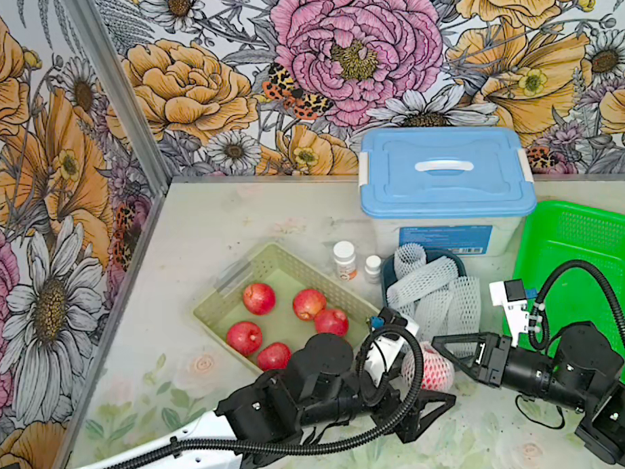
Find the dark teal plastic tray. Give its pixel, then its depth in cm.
(388, 272), 100.3 cm
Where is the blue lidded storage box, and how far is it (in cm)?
(465, 190), 97.6 cm
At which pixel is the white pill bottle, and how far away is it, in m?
(344, 251), 1.017 m
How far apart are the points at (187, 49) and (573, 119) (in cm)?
83.6
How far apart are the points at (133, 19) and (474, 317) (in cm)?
83.8
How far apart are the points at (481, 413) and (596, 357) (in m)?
0.37
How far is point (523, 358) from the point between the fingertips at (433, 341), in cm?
12.3
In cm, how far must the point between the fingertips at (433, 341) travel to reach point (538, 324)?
14.4
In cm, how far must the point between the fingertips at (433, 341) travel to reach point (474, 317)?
19.7
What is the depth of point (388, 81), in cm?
108.4
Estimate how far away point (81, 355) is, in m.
0.96
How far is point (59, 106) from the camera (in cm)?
89.4
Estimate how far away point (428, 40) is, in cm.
101.4
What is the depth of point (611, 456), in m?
0.59
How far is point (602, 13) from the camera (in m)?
0.97
